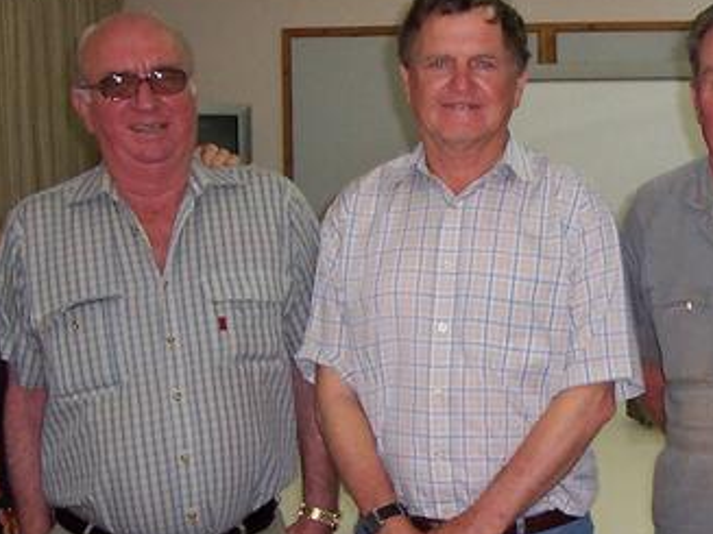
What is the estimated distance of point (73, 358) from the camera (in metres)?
2.09

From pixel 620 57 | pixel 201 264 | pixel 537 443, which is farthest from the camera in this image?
pixel 620 57

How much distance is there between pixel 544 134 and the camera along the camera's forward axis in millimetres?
6648

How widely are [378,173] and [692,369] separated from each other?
0.60 metres

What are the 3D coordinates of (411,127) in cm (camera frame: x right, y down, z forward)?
(30, -77, 709)

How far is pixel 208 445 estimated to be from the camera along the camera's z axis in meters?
2.06

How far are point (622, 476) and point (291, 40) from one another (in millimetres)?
3982

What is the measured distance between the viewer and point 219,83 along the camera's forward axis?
7.35 metres

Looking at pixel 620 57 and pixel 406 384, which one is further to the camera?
pixel 620 57

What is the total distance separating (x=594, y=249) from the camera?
187cm

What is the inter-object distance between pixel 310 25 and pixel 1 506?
17.7ft

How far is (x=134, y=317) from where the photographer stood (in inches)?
82.1

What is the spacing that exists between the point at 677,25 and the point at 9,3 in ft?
11.1

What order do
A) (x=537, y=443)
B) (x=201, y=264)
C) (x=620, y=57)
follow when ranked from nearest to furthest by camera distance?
1. (x=537, y=443)
2. (x=201, y=264)
3. (x=620, y=57)

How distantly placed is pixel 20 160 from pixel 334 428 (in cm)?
484

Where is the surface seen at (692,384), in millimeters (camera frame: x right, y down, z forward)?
(543, 191, 2039)

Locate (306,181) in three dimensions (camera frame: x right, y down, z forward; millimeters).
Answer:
(-279, -478, 7229)

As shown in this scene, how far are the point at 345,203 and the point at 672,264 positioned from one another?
0.55m

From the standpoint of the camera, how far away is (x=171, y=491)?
205cm

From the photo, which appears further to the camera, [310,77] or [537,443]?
[310,77]

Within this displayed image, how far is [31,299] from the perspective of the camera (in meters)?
2.12

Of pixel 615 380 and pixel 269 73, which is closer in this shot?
pixel 615 380

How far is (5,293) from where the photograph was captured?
7.06 feet
